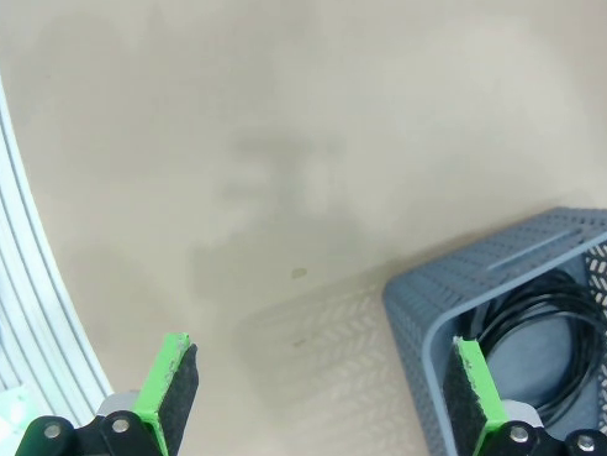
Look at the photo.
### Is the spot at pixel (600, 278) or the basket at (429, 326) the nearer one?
The basket at (429, 326).

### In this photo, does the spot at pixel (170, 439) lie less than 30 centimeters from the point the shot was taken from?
Yes.

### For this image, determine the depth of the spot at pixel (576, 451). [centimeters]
Approximately 7 centimeters.

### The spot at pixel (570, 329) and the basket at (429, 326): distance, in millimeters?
Approximately 243 millimeters.

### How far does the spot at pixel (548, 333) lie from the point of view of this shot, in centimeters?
Approximately 38 centimeters.

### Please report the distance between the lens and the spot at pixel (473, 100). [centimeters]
Approximately 35 centimeters.

